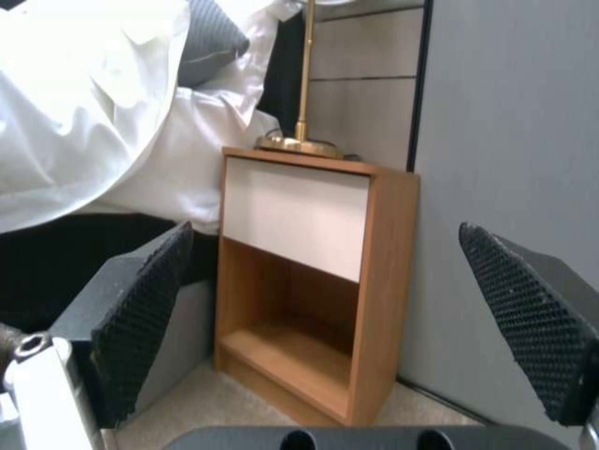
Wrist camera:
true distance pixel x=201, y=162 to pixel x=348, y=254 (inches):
15.4
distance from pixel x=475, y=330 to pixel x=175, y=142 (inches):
31.2
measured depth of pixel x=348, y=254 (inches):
22.9
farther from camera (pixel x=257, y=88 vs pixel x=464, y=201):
pixel x=257, y=88
